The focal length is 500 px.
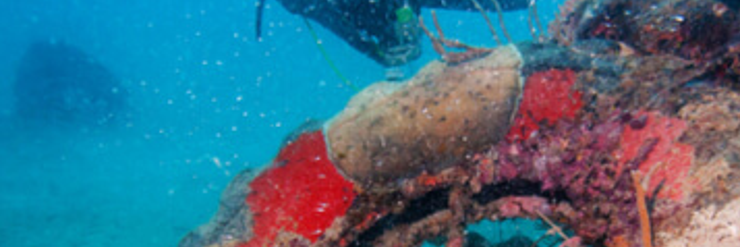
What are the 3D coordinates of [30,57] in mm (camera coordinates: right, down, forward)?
(-17146, -3526, 29717)

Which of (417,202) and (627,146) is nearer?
(627,146)

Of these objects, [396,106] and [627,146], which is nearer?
[627,146]

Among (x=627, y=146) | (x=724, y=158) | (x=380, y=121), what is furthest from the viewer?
(x=380, y=121)

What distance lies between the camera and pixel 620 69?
263cm

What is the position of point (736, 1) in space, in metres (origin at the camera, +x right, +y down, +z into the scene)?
(2.18, -0.73, 2.64)

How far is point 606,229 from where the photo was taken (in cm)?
225

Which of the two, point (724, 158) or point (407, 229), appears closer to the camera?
point (724, 158)

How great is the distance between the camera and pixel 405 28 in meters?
6.44

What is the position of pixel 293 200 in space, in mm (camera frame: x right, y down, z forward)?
(-396, 416, 2914)

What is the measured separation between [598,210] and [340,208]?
134 cm

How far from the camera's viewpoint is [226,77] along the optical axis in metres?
75.7

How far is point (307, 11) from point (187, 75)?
69069mm

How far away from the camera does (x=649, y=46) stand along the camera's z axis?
2793 mm

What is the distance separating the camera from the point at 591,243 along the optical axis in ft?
7.95

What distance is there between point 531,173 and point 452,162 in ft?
1.42

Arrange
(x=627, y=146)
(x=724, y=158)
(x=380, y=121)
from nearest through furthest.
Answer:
(x=724, y=158)
(x=627, y=146)
(x=380, y=121)

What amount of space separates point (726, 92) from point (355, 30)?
5.62 m

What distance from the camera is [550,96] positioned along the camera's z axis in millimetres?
2670

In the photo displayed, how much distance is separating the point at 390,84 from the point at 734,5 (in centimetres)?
213

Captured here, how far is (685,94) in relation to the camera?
227 centimetres

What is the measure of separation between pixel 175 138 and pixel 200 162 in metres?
9.45

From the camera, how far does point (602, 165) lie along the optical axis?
2.32 metres
